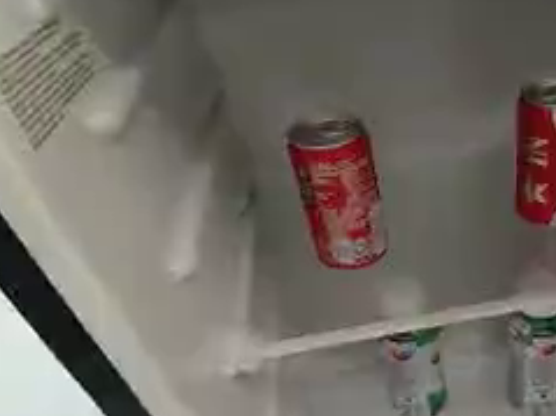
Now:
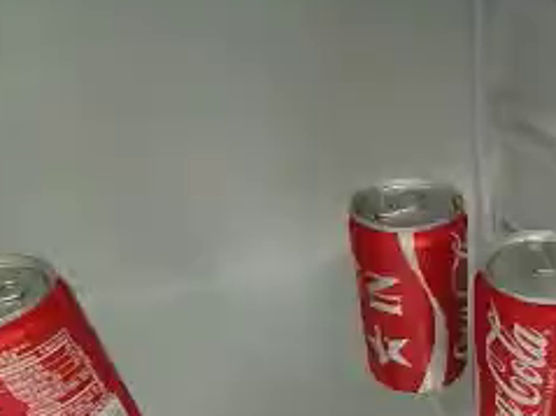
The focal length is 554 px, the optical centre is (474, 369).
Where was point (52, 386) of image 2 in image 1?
[357, 186]
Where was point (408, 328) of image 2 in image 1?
[549, 176]
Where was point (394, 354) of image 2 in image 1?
[537, 195]
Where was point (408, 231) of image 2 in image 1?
out of view
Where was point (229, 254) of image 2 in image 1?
[415, 139]
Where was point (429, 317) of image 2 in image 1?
out of view
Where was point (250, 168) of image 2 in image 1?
[437, 75]
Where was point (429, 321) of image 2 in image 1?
out of view
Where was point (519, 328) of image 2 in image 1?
out of view
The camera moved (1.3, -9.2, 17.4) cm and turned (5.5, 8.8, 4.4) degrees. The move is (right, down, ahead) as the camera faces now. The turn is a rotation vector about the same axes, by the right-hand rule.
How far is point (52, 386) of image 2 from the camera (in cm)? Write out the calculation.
In image 1: (357, 186)
Lens distortion: too large to triangulate
Depth by eye ~ 21.3 cm
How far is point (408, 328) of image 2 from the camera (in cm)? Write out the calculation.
In image 1: (549, 176)
Lens distortion: small
Corrected for the turn = (549, 176) rotated by (-5.5, -8.8, -4.4) degrees = (450, 233)
Parallax in y = 233 - 328 = -95 px
Pixels from centre = 233 - 369 = -136 px
Depth = (focal length * move down - pixels from centre * move ahead) / parallax = (554 * (-9.2) - (-136) * 17.4) / (-95) = (-5096.8 - (-2366.4)) / (-95) = -2730.4 / (-95) = 28.7 cm
